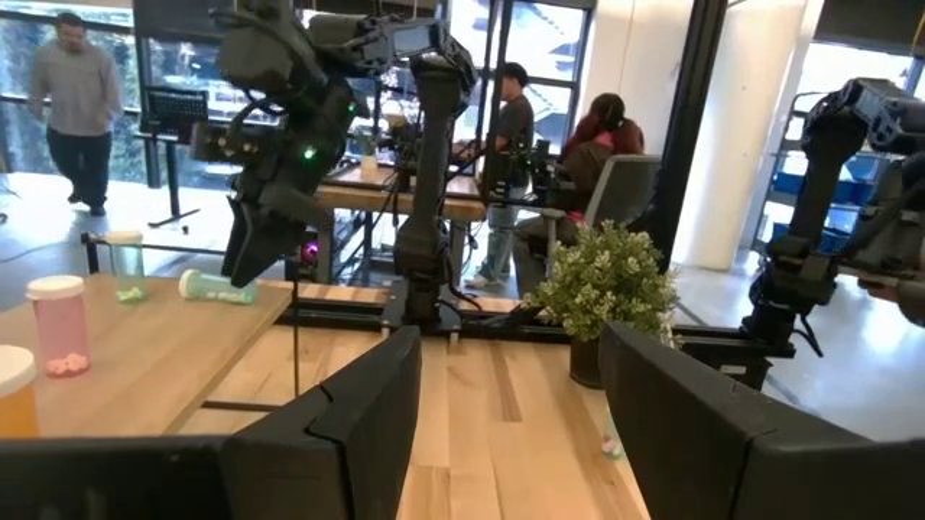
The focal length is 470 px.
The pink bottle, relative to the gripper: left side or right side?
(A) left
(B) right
A
